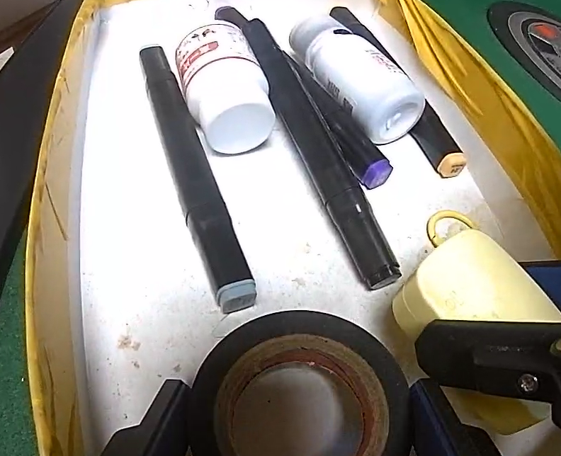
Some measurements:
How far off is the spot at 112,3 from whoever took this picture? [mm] 213 mm, roughly.
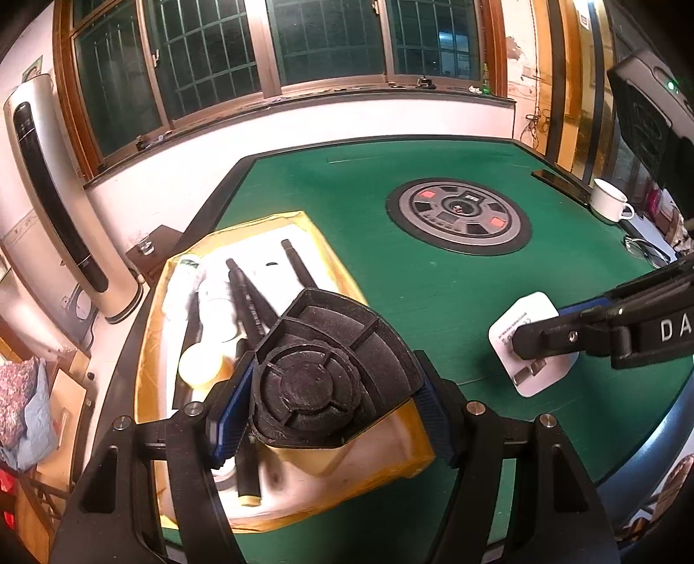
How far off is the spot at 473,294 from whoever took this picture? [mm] 239 mm, roughly.
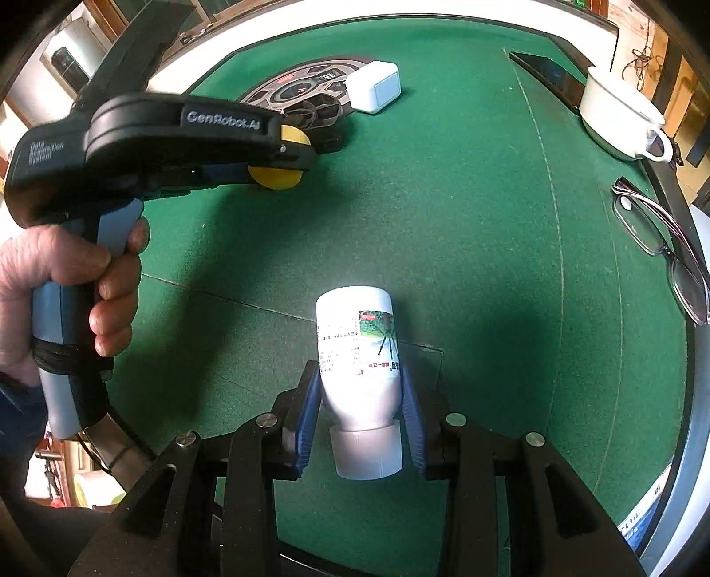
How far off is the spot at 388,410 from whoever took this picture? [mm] 100 mm, roughly.
